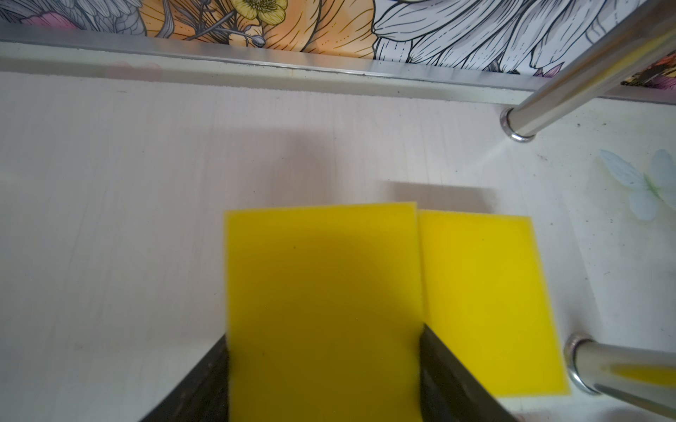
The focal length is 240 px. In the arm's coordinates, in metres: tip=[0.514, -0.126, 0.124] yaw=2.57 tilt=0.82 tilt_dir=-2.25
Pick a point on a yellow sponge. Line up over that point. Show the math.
Yellow sponge: at (321, 273)
Going straight down, the gripper lands at: (327, 340)
Gap right in the picture ≈ -0.005 m
Gap up in the picture ≈ 0.022 m
Picture right, in the arm's axes = (cos(yaw), sin(yaw)) = (cos(2.57), sin(2.57)) = (-0.841, 0.541)
Picture up, in the arm's axes = (-sin(yaw), cos(yaw)) = (-0.541, -0.841)
Move = gap right × picture right + gap up × picture up = -0.005 × (-0.841, 0.541) + 0.022 × (-0.541, -0.841) = (-0.008, -0.021) m
Goal = tip + move = (0.514, -0.126) + (-0.008, -0.021) = (0.506, -0.147) m
Length of the move = √((-0.008)² + (-0.021)²) = 0.022 m
Lined up to begin with (within 0.02 m)? 0.022 ≥ 0.02, so no
